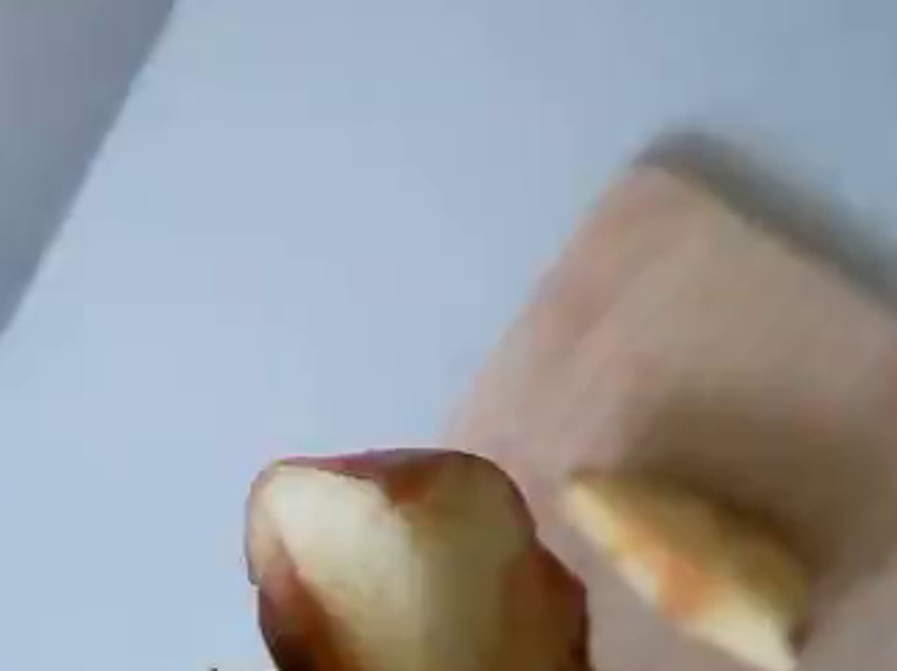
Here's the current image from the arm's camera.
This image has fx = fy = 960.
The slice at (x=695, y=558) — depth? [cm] 21.4 cm
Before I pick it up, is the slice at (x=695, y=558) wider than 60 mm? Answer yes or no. no
